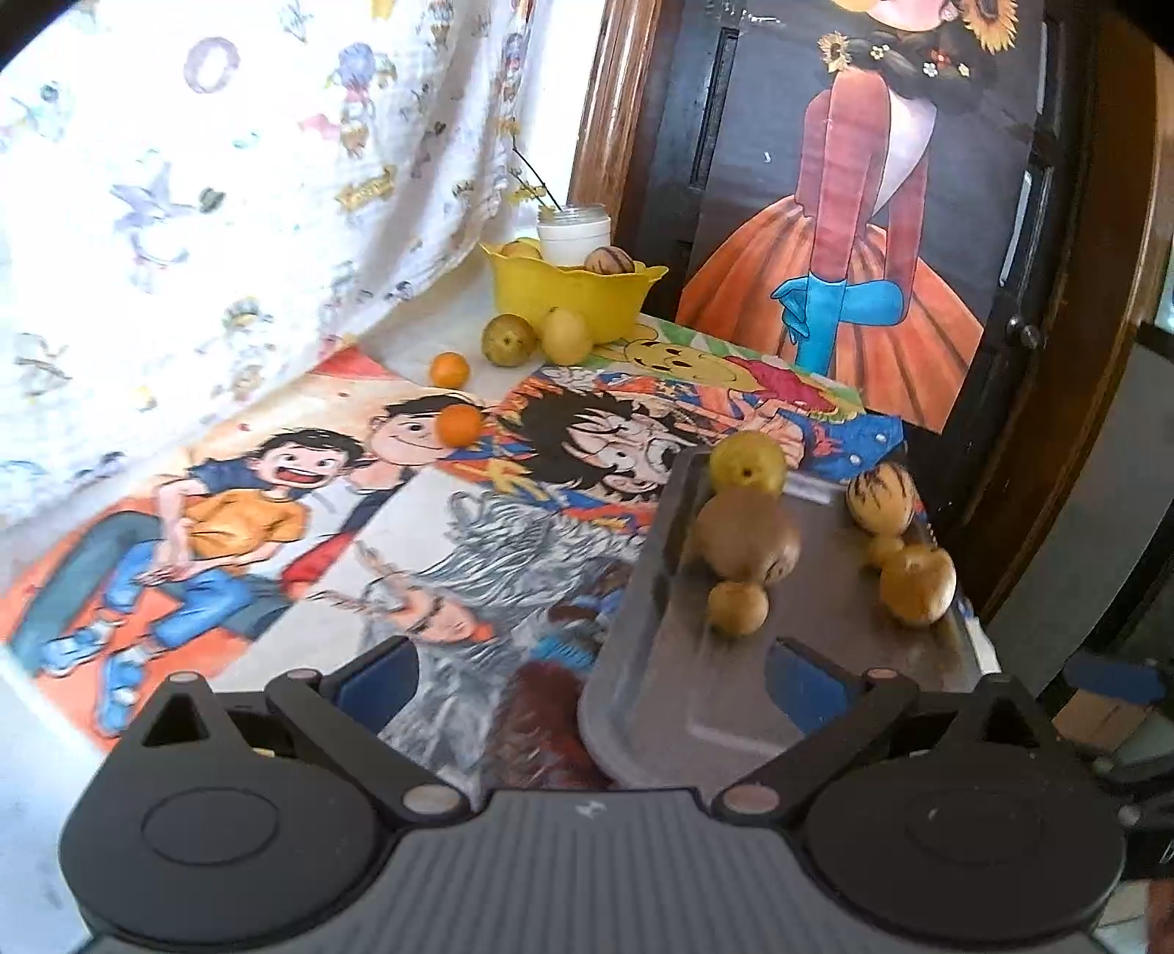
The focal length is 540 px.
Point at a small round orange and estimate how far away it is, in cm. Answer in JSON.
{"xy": [458, 425], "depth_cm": 35.4}
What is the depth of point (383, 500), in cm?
29.8
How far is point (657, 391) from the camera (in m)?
0.508
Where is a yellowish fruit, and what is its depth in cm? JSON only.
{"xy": [748, 459], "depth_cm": 33.3}
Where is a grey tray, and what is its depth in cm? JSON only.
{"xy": [674, 707], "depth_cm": 21.4}
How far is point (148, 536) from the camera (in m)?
0.215
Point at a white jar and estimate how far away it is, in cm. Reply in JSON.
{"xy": [572, 233], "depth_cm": 52.2}
